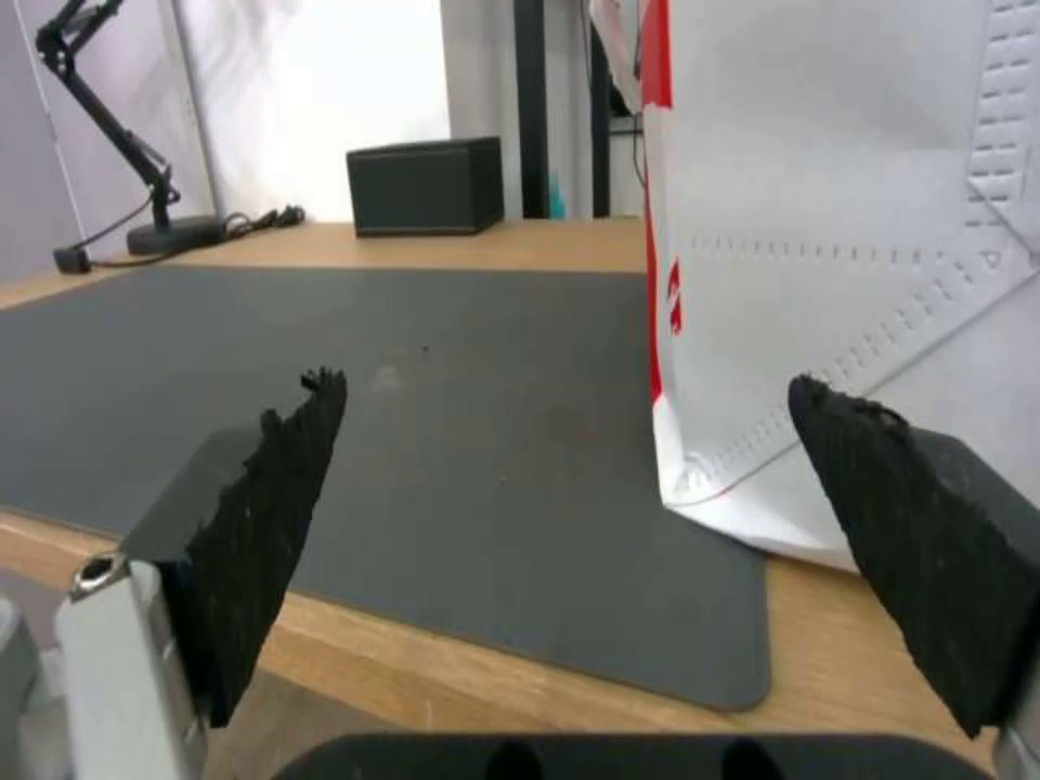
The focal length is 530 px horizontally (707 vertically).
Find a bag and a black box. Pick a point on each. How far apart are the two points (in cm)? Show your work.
Bag: pixel (843, 180), depth ≈ 17.9 cm
Black box: pixel (439, 187), depth ≈ 74.4 cm
Gap in the image plane ≈ 28.3 cm
Depth gap = 74.4 − 17.9 = 56.5 cm
Total distance = √(gap in the image plane² + depth gap²) = √(28.3² + 56.5²) = 63.2 cm
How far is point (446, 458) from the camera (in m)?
0.301
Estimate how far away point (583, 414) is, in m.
0.328
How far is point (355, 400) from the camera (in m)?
0.372
